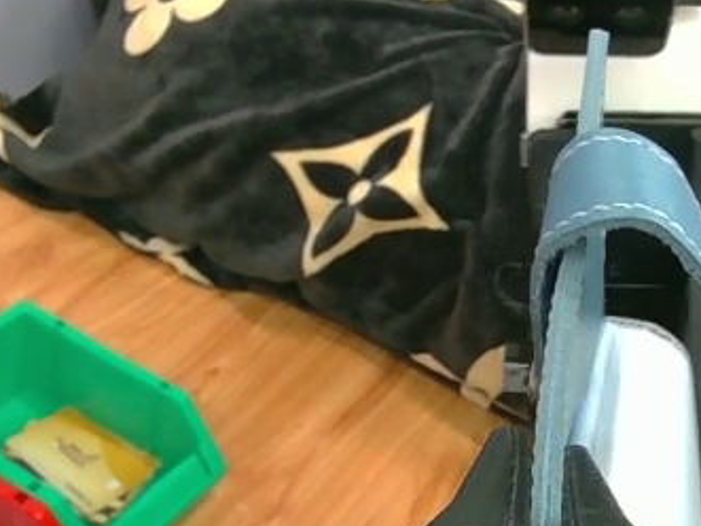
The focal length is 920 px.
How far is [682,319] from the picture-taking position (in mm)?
249

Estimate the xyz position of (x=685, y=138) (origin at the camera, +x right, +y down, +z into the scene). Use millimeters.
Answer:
(94, -36, 251)

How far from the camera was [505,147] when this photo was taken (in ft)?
2.391

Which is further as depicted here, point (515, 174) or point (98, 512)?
point (515, 174)

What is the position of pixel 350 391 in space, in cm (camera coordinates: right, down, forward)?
(0.2, 10.9, 79.2)

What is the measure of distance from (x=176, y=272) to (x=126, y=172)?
95 millimetres

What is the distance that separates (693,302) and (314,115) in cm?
55.3

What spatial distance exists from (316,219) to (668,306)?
0.530 meters

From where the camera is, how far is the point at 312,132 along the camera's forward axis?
30.32 inches

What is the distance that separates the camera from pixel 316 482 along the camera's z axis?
71.0 cm

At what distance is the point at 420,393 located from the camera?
80.3cm

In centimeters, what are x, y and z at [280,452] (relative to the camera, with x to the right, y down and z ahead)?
(-5.2, 14.7, 72.8)

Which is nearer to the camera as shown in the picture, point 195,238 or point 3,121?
point 195,238

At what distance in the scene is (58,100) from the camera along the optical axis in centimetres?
92.1

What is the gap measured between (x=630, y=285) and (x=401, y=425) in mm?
524

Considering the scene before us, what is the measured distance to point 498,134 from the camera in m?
0.734

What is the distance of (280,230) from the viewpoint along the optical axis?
2.606 ft

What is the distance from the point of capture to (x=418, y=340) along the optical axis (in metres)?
0.794

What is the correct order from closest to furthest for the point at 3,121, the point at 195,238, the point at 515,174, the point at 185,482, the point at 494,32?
the point at 185,482 → the point at 515,174 → the point at 494,32 → the point at 195,238 → the point at 3,121

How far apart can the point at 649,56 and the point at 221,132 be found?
554mm

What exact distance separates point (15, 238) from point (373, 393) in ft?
1.104

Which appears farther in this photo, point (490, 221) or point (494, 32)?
point (494, 32)

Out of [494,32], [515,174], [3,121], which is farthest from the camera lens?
[3,121]
